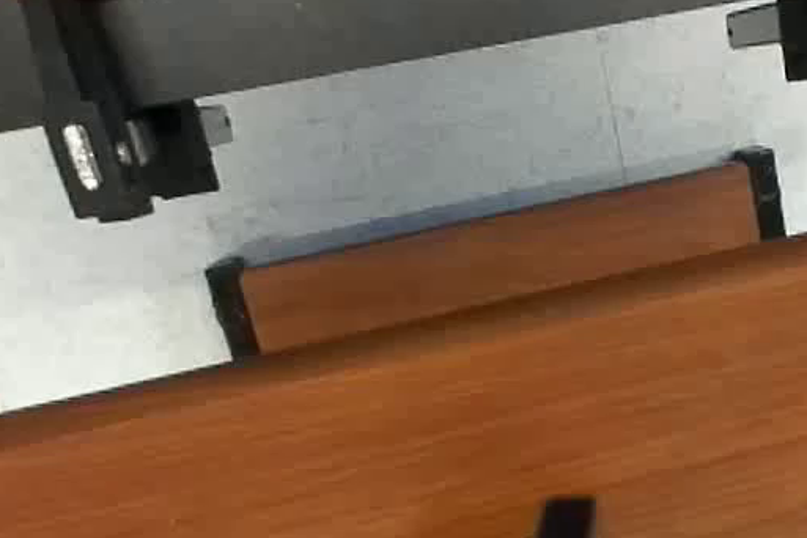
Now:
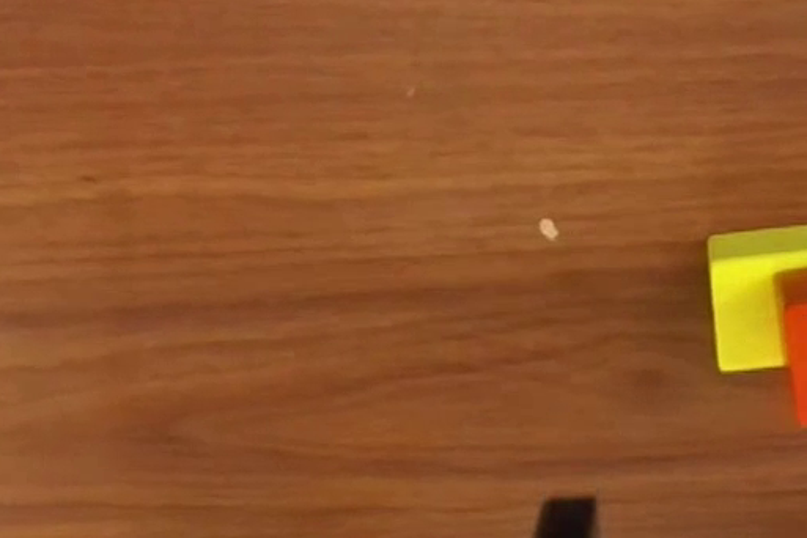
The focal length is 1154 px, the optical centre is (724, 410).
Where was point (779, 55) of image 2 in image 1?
[454, 439]
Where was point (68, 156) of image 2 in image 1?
out of view
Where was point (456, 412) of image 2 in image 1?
out of view
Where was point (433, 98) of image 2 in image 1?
[192, 521]
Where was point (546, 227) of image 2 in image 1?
out of view
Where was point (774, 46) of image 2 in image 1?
[449, 433]
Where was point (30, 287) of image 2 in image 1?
out of view
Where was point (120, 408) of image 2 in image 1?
out of view
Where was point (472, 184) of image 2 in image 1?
out of view
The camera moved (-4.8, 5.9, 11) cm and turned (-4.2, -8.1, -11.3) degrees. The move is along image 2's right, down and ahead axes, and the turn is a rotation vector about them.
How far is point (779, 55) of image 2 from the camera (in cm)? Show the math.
Same point in image 1: (454, 439)
Lens distortion: small
Corrected for the turn = (454, 439) rotated by (4.2, 8.1, 11.3) degrees = (628, 318)
Parallax in y = 318 - 55 = 263 px
Pixels from centre = 318 - 410 = -92 px
Depth = (focal length * move down - pixels from centre * move ahead) / parallax = (1154 * 5.9 - (-92) * 11) / 263 = (6808.6 - (-1012)) / 263 = 7820.6 / 263 = 29.7 cm
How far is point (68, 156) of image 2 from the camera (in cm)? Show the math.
Same point in image 1: out of view, so can't triangulate
Depth by eye ≈ 30.1 cm
